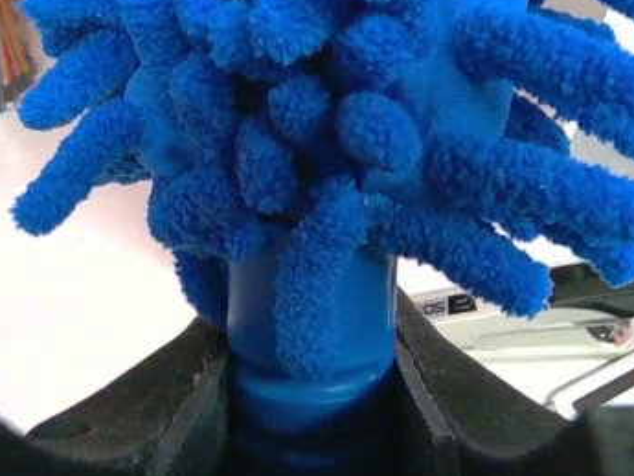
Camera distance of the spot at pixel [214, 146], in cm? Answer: ~8.8cm
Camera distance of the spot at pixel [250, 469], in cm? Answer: ~10.2cm
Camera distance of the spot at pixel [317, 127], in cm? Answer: ~8.2cm
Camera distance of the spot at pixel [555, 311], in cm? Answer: ~40.0cm
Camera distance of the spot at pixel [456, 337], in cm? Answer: ~41.1cm
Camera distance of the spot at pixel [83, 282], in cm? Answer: ~45.9cm
